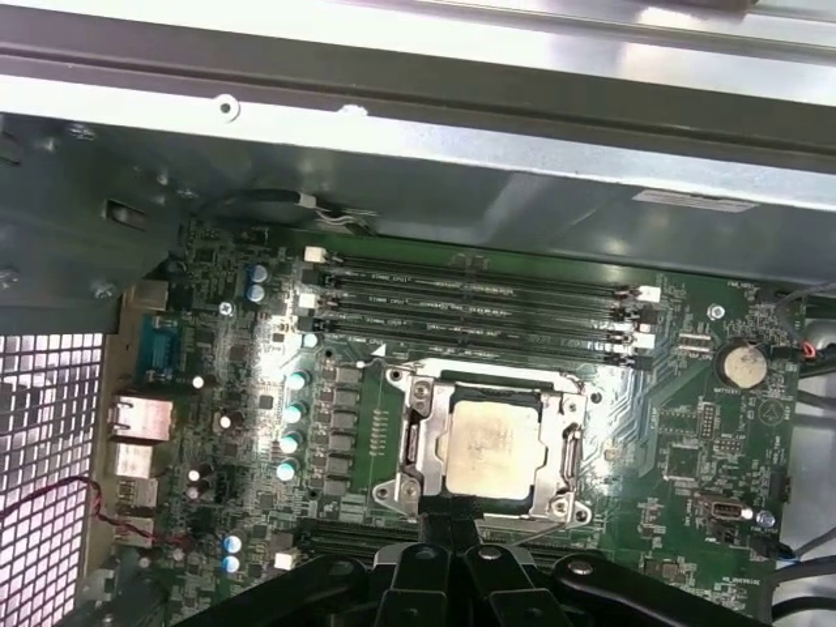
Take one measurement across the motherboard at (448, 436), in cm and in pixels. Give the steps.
Actual span ≈ 30.5 cm
Endpoints: (119, 418), (787, 455)
Span in pixels = √((787 - 119)² + (455 - 418)²) = 669 px
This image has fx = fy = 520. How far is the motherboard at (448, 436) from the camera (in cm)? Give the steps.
Distance from the camera = focal length · actual span / span in pixels = 520 · 30.5 / 669 = 23.7 cm
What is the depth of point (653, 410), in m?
0.245
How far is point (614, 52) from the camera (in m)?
0.269
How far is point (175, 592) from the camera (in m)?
0.244
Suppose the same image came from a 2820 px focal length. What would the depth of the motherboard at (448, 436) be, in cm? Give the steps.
Distance from the camera = focal length · actual span / span in pixels = 2820 · 30.5 / 669 = 128.6 cm
